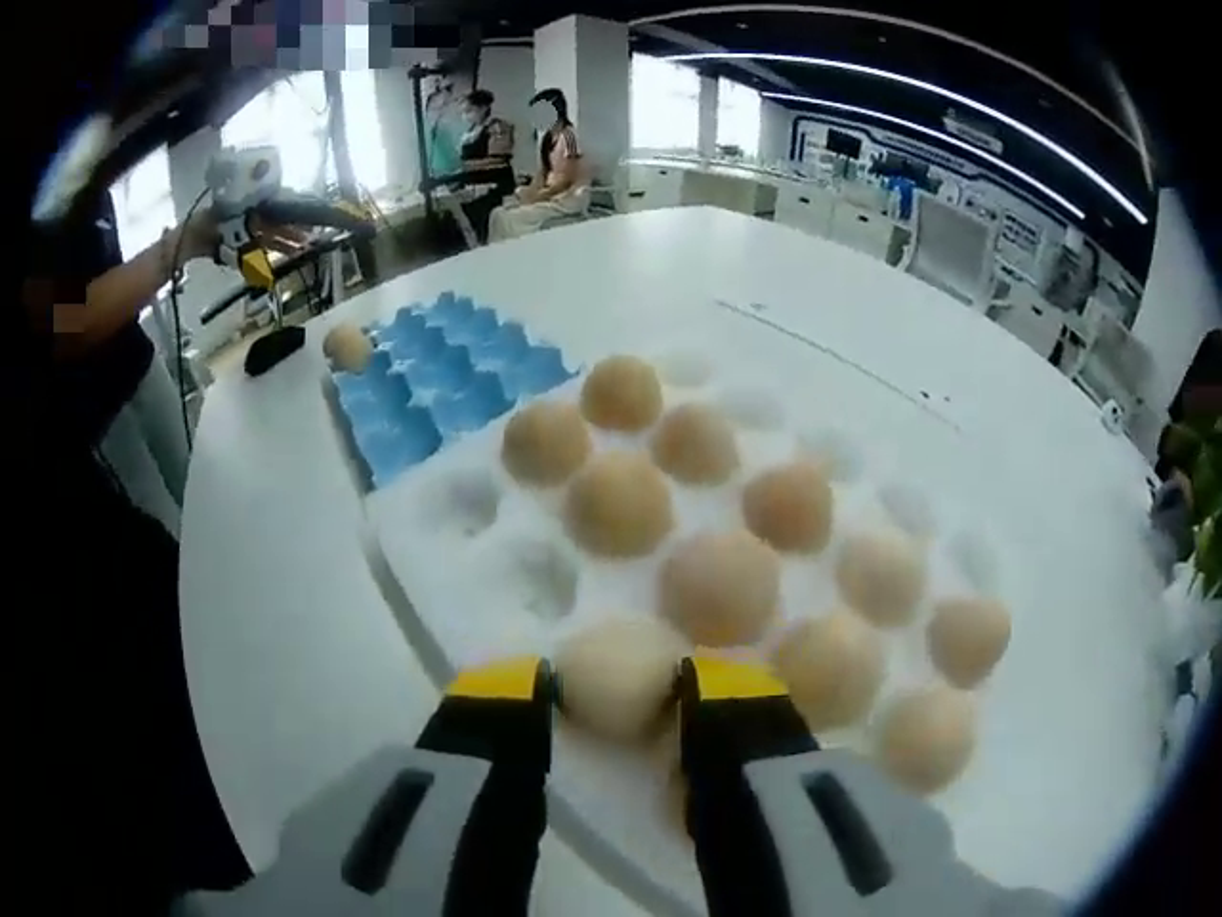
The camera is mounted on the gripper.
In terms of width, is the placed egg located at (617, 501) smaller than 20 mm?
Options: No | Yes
No

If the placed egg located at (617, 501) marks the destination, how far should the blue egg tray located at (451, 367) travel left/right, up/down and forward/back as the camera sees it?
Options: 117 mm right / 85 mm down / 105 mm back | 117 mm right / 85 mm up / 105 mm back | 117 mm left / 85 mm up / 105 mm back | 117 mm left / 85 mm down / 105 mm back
117 mm right / 85 mm down / 105 mm back

